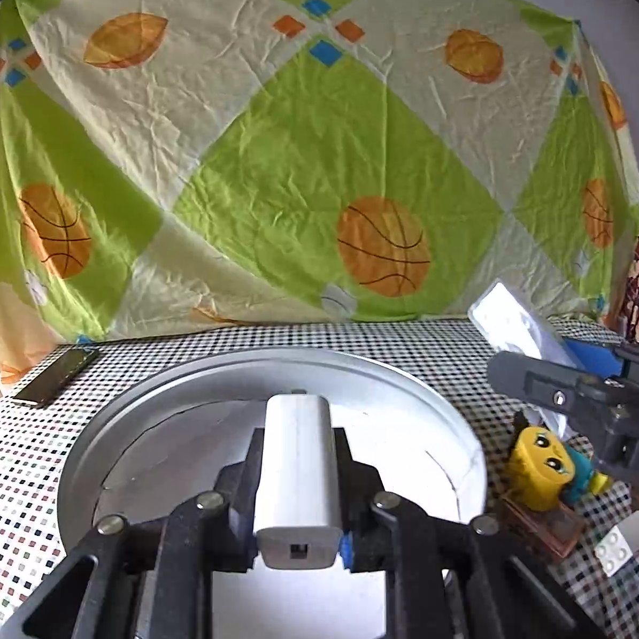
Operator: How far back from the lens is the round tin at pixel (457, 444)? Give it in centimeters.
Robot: Roughly 19.5 cm.
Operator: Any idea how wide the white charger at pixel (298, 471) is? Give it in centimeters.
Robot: Roughly 2.1 cm.
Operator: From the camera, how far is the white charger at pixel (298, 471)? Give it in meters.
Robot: Roughly 0.085 m.
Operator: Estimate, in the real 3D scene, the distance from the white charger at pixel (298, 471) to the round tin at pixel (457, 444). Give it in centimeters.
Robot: Roughly 15.6 cm.
